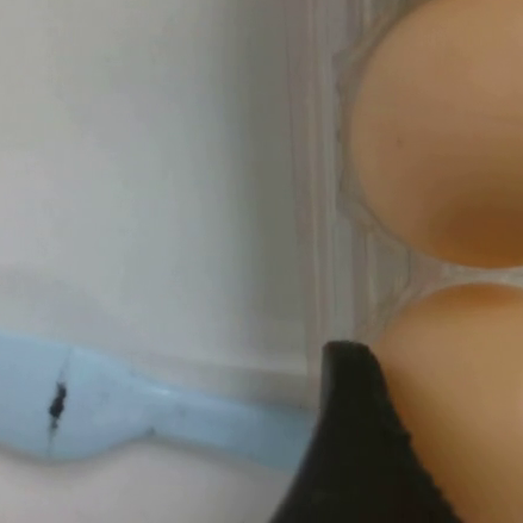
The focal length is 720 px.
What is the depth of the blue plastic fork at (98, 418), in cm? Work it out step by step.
Physical span ≈ 2.1 cm
Edge pixels: (89, 457), (112, 359)
Span in the image = √((112 − 89)² + (457 − 359)²) = 101 px
Distance from the camera = focal length × physical span ÷ span in the image = 720 × 2.1 ÷ 101 = 15.0 cm
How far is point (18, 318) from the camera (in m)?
0.156
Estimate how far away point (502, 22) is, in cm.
9.9
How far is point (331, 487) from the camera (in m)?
0.070
